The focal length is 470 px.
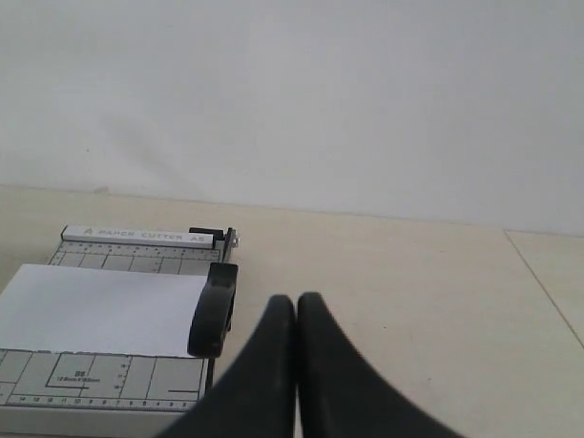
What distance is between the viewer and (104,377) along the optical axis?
38.7cm

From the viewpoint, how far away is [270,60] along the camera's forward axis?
1.914ft

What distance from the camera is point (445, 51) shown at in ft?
1.903

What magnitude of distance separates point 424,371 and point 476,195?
328 mm

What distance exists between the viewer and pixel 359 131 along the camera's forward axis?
2.104 ft

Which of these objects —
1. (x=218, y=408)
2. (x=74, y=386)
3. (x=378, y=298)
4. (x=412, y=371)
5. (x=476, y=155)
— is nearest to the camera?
(x=218, y=408)

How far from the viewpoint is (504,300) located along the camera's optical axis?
0.589 m

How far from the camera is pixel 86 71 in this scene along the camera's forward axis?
0.588 metres

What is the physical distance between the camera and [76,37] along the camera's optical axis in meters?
0.565

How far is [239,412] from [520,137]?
680mm

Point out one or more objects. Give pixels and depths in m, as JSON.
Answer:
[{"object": "handle", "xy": [212, 318], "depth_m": 0.263}]

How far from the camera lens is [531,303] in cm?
59.0

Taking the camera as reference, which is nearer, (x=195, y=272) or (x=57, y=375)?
(x=57, y=375)

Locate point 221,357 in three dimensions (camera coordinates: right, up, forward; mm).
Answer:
(-68, -134, 465)

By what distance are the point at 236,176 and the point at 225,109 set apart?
103mm

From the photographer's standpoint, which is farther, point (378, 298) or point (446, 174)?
point (446, 174)

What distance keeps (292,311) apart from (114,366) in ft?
1.118

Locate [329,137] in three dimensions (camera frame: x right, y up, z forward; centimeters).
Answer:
(5.2, 11.2, 64.6)
